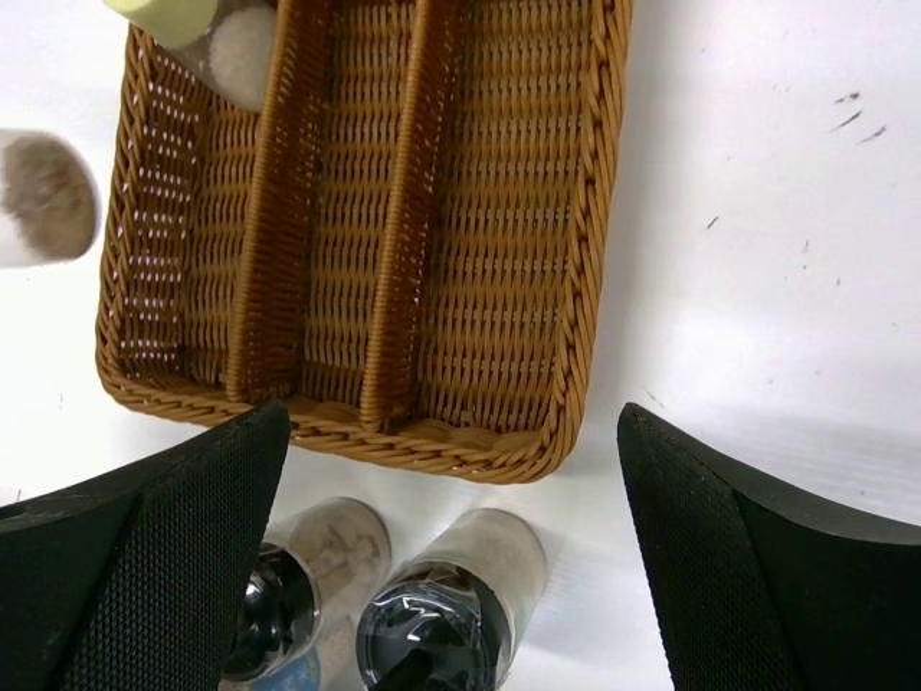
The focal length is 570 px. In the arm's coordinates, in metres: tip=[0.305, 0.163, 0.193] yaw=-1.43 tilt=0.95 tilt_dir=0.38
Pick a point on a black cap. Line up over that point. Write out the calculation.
Black cap: pixel (436, 611)
Where the gripper would land: (542, 394)
Error right in the image ~ -0.032 m
Error up in the image ~ -0.084 m
Image right, in the arm's axes = (cos(yaw), sin(yaw)) = (cos(-1.43), sin(-1.43)) = (0.140, -0.990)
Image up, in the arm's axes = (-sin(yaw), cos(yaw)) = (0.990, 0.140)
Move = error right * image right + error up * image up = -0.032 * (0.140, -0.990) + (-0.084) * (0.990, 0.140) = (-0.088, 0.020) m
Target = tip + move = (0.305, 0.163) + (-0.088, 0.020) = (0.217, 0.183) m
Length of the move = sqrt((-0.088)**2 + 0.020**2) = 0.090 m
Already lined up (within 0.02 m)? 0.090 >= 0.02, so no
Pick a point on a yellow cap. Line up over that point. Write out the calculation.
Yellow cap: pixel (174, 22)
Where the gripper would land: (542, 394)
Error right in the image ~ -0.175 m
Error up in the image ~ 0.183 m
Image right, in the arm's axes = (cos(yaw), sin(yaw)) = (cos(-1.43), sin(-1.43)) = (0.140, -0.990)
Image up, in the arm's axes = (-sin(yaw), cos(yaw)) = (0.990, 0.140)
Move = error right * image right + error up * image up = -0.175 * (0.140, -0.990) + 0.183 * (0.990, 0.140) = (0.157, 0.199) m
Target = tip + move = (0.305, 0.163) + (0.157, 0.199) = (0.462, 0.362) m
Length of the move = sqrt(0.157**2 + 0.199**2) = 0.253 m
Already lined up (within 0.02 m)? 0.253 >= 0.02, so no
